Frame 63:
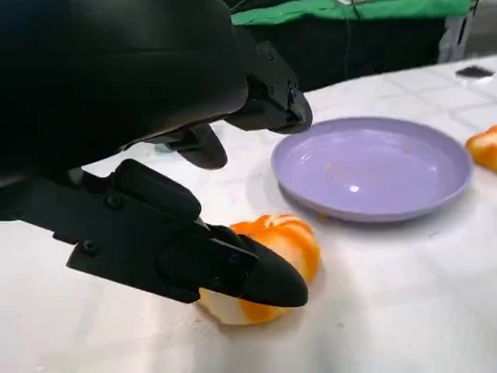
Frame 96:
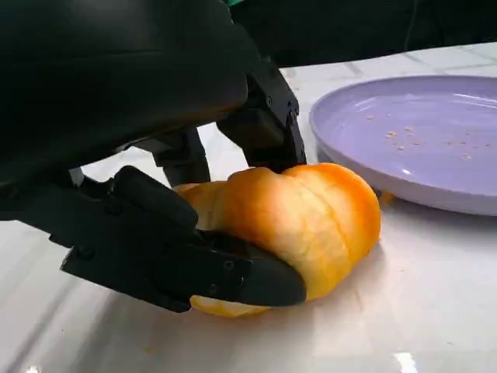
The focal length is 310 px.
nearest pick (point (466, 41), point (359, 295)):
point (359, 295)
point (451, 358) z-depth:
10.5 centimeters
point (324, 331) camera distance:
12.0 centimeters
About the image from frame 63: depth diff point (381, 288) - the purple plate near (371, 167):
-12.6 centimeters
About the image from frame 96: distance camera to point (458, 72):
38.6 centimeters
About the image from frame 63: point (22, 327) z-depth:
22.8 centimeters
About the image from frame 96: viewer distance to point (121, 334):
12.7 centimeters
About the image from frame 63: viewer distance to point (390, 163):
34.7 centimeters
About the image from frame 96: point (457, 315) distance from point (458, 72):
38.0 centimeters
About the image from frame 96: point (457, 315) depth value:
11.8 centimeters
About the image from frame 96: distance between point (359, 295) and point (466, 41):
90.2 centimeters
